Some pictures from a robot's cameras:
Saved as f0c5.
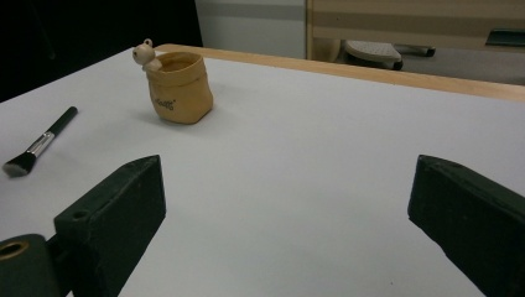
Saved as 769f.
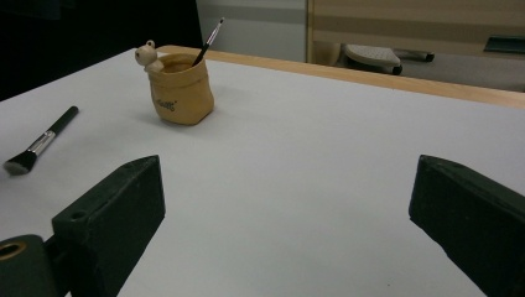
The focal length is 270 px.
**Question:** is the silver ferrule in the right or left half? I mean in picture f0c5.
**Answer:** left

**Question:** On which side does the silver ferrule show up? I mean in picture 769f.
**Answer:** left

